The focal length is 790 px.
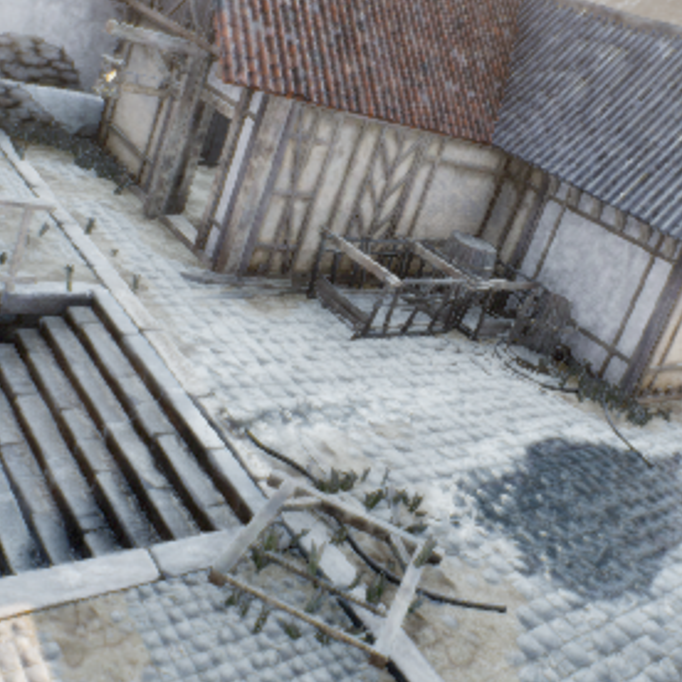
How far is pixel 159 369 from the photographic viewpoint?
9.30 m

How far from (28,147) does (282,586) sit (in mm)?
10882

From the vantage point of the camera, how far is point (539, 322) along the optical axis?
1340 cm

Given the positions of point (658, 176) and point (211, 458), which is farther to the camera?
point (658, 176)

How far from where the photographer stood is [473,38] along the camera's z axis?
46.6 ft

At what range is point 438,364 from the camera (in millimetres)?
11812

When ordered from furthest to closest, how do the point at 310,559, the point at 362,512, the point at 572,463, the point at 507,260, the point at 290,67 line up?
the point at 507,260 → the point at 290,67 → the point at 572,463 → the point at 362,512 → the point at 310,559

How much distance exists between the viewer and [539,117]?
1347cm

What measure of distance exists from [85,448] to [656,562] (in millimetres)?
6195

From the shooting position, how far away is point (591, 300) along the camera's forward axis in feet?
43.1

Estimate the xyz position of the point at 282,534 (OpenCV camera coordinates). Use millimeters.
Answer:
(-439, 1582, 7235)

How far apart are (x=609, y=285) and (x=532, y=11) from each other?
21.1ft

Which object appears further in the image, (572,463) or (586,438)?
(586,438)

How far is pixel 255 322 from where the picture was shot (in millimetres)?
11196

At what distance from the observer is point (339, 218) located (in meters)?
12.8

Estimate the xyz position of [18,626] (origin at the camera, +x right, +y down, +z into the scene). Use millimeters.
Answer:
(-2079, 1814, 5983)

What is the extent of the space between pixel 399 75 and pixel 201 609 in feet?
29.0

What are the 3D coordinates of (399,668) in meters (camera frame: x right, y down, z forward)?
(0.49, 2.40, 6.45)

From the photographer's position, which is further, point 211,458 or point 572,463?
point 572,463

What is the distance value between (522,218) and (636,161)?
2713 millimetres

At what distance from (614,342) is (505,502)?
4.92 metres

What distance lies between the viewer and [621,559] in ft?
28.6

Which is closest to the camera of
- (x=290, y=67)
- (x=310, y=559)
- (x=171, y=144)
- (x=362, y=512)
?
(x=310, y=559)
